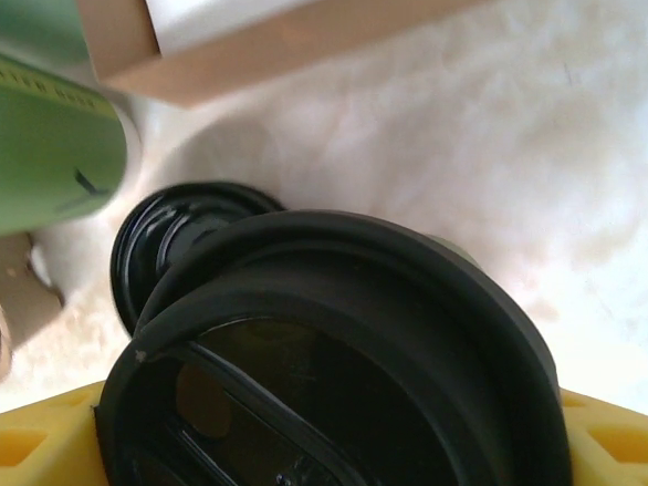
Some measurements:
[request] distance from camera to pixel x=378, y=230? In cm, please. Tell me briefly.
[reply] The z-distance from the camera to pixel x=378, y=230 is 7.2 cm.
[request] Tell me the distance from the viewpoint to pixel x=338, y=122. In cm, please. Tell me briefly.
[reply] The z-distance from the camera to pixel x=338, y=122 is 19.1 cm.
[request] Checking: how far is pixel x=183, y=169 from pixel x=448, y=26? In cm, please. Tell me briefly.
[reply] The direct distance between pixel x=183, y=169 and pixel x=448, y=26 works out to 13.7 cm.
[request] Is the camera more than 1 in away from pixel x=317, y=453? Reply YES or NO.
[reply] YES.
